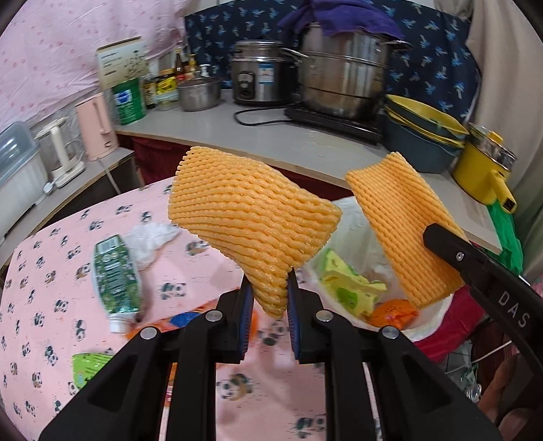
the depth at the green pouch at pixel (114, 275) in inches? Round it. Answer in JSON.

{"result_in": 9}

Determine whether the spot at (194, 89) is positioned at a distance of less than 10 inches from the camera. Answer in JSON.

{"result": false}

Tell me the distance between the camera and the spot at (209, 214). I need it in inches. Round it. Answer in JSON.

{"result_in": 5}

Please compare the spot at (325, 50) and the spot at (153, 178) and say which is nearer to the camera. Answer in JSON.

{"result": "spot at (325, 50)"}

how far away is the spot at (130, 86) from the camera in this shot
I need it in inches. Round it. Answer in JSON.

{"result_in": 24}

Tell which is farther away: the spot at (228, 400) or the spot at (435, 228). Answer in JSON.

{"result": "spot at (228, 400)"}

